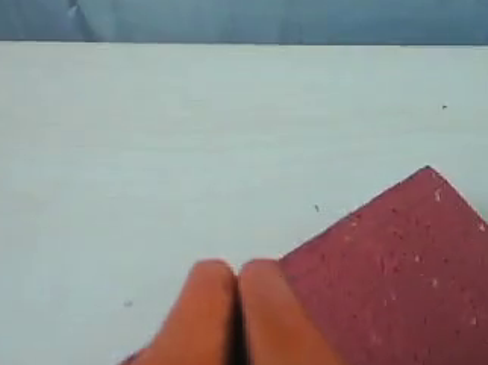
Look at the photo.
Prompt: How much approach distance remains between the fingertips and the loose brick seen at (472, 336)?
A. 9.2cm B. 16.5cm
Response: A.

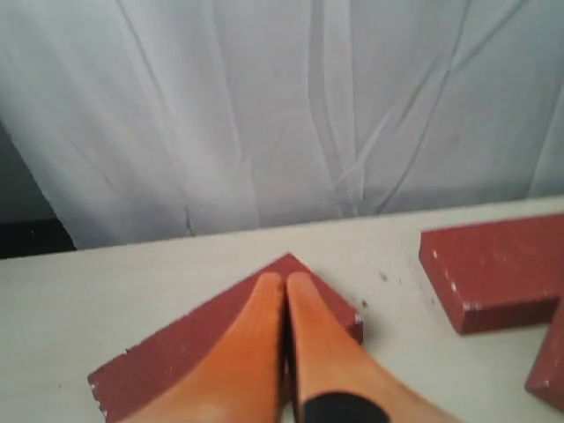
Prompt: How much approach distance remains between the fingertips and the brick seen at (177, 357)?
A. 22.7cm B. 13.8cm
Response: A.

